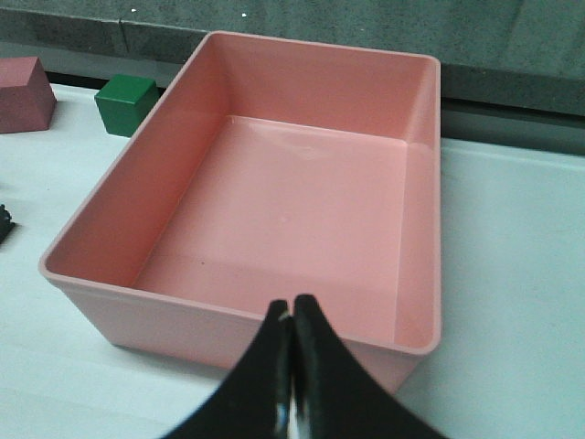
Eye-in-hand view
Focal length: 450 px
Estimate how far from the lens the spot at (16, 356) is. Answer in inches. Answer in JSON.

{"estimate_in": 13.2}

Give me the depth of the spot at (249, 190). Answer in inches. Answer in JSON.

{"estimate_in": 18.0}

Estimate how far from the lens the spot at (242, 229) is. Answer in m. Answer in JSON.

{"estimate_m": 0.422}

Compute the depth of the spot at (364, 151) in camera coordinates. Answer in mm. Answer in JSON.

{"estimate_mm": 504}

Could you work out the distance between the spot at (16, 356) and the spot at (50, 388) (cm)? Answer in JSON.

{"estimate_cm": 4.1}

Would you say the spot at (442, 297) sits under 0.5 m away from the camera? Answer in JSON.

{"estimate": true}

